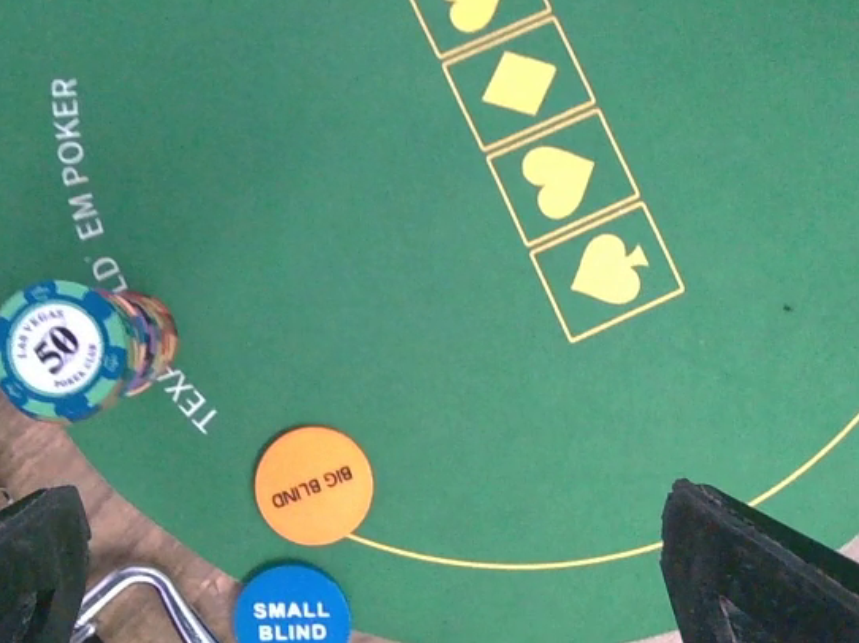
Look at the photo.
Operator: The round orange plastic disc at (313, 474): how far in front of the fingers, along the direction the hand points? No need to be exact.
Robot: About 5 in, forward only.
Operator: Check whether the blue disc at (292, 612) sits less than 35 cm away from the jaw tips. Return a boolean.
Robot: true
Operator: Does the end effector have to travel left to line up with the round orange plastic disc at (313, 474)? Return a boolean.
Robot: true
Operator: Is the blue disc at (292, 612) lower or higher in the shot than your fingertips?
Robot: In the shot, the blue disc at (292, 612) appears lower than the fingertips.
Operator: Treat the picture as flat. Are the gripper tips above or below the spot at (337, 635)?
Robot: The gripper tips appear above the spot at (337, 635) in the picture.
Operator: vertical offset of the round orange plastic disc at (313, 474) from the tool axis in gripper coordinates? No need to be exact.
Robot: It's 4 in down.
